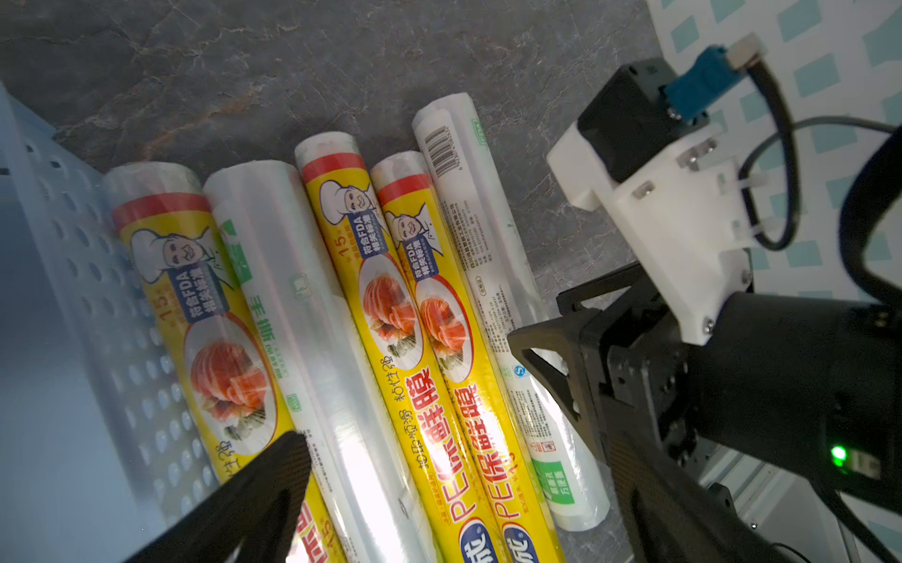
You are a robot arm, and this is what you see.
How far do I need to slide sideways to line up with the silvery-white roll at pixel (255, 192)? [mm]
104 left
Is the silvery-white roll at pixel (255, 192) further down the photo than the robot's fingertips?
no
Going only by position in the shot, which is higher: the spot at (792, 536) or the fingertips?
the fingertips
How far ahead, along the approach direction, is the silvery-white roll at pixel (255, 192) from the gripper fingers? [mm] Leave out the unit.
103
